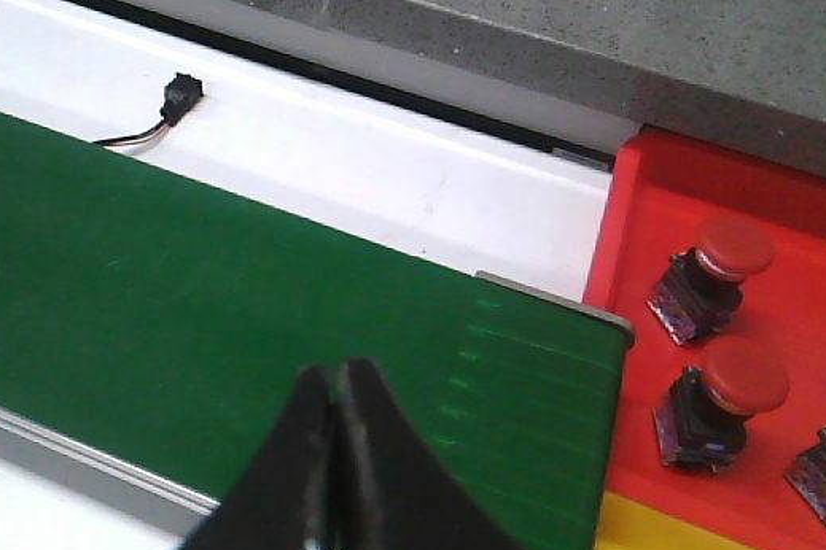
The red button near (745, 379) has a width of 36 millimeters.
Judging by eye, the red tray is 512 millimeters from the camera.
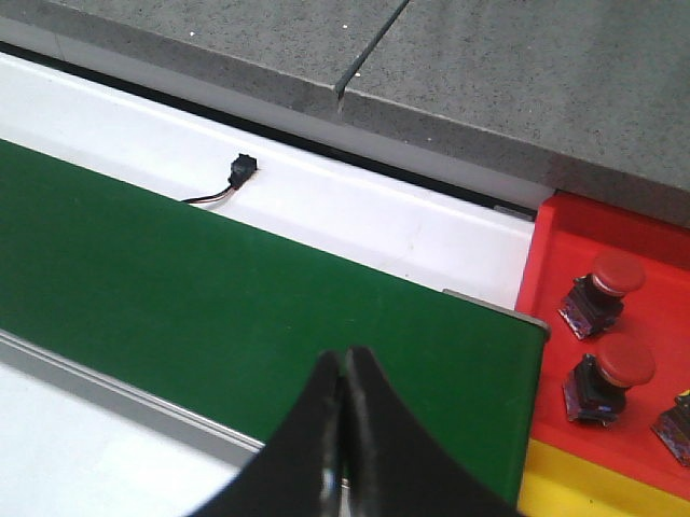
Judging by eye, the red button near (626, 361) is 347 millimeters from the camera.
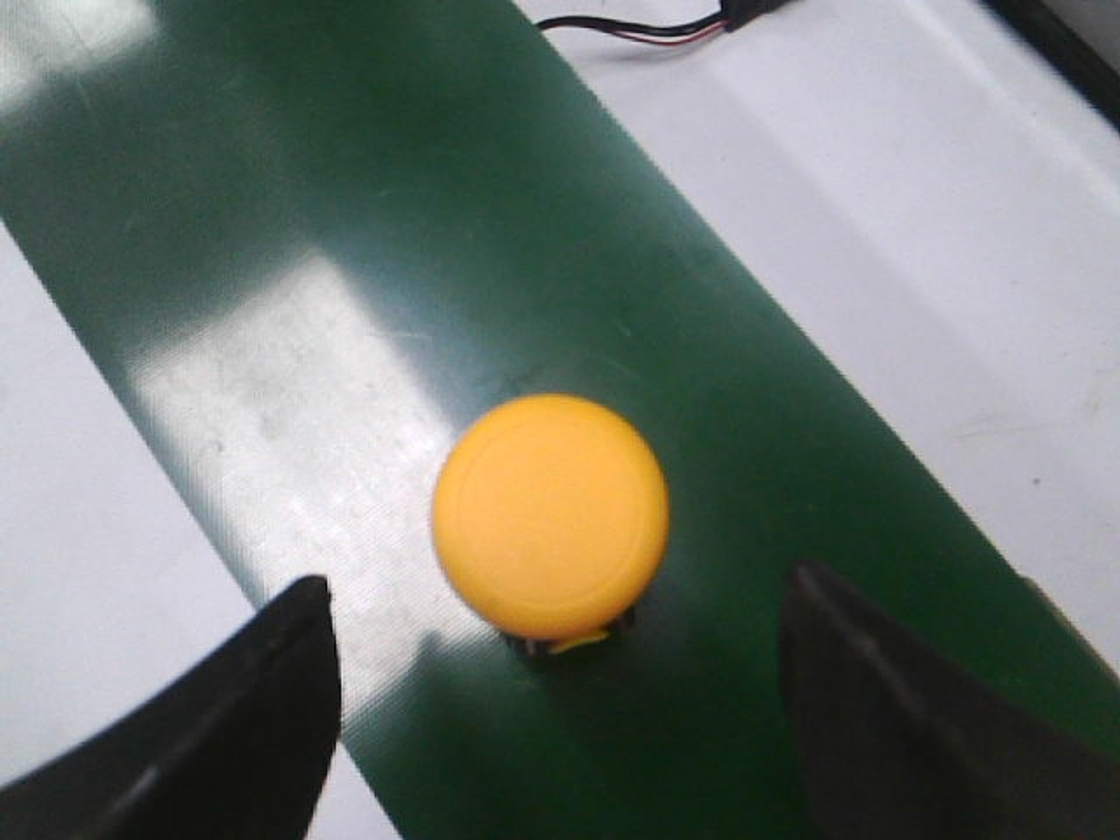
Judging by eye, the yellow cap is 143 millimeters from the camera.
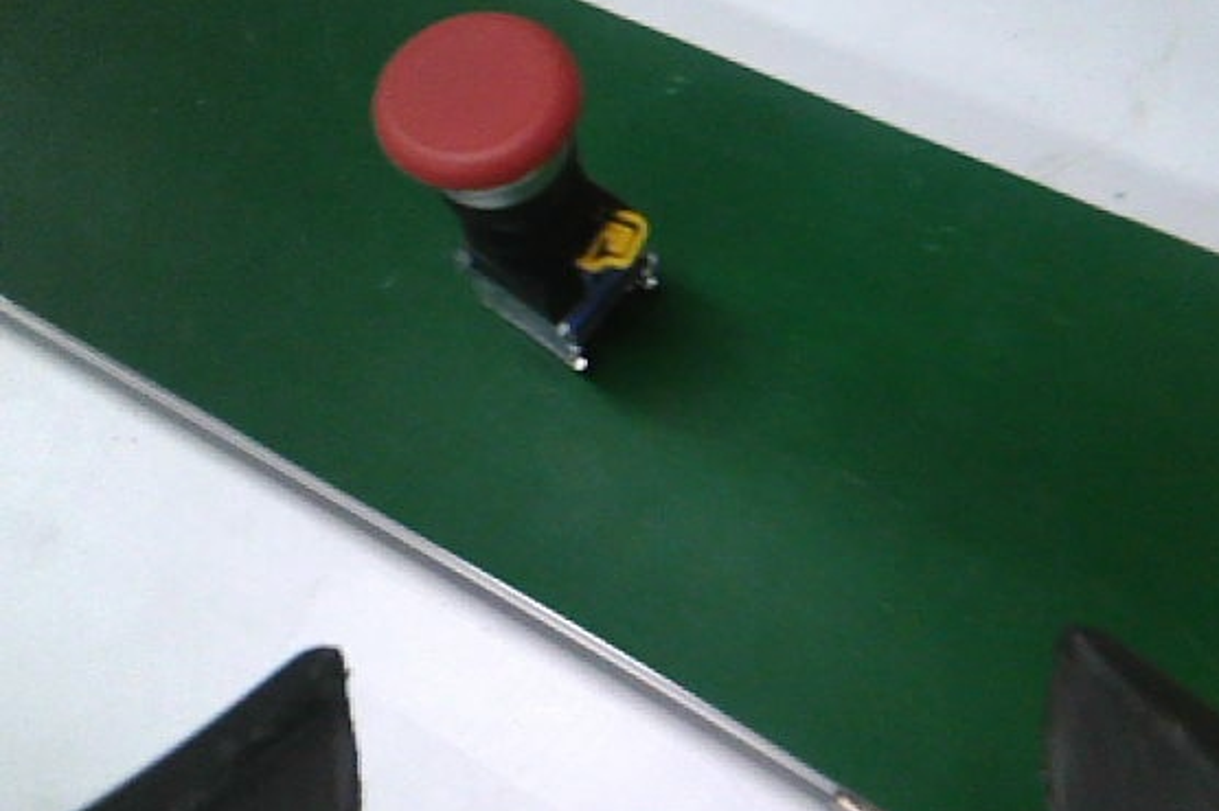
Judging by eye, the red button is 176 millimeters from the camera.
